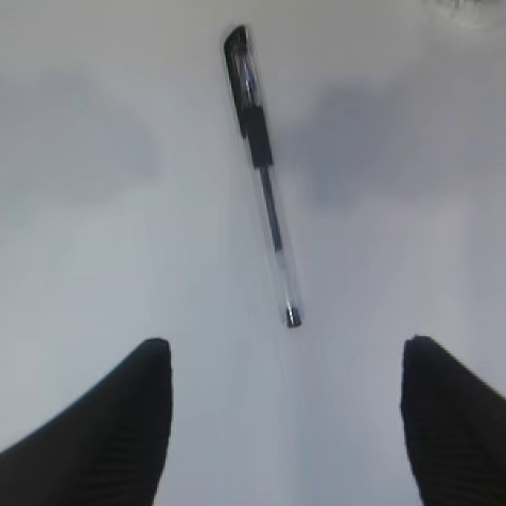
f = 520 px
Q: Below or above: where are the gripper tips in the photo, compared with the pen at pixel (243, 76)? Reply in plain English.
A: The gripper tips appear below the pen at pixel (243, 76) in the photo.
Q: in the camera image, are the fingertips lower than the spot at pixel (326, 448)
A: No.
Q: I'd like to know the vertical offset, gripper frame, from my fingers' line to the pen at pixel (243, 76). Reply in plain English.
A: Offset is 54 mm up.
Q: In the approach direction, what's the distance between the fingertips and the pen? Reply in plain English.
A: Still 173 mm.
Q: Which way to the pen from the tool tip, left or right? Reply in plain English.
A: I'm going with left.
